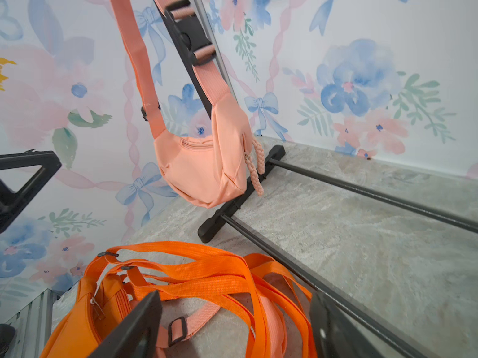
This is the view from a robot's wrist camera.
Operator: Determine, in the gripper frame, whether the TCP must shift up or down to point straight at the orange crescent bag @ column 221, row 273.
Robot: down
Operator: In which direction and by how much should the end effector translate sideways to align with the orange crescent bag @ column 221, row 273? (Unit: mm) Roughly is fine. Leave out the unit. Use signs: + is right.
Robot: -28
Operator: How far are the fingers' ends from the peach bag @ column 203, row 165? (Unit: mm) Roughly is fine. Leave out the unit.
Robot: 340
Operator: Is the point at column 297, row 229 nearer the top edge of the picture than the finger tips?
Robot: yes
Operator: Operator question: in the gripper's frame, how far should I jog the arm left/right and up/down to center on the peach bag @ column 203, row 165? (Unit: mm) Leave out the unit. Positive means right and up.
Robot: (-74, -64)
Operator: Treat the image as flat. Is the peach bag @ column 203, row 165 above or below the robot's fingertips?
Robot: above
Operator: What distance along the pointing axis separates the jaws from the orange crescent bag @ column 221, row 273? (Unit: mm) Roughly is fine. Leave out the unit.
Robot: 170
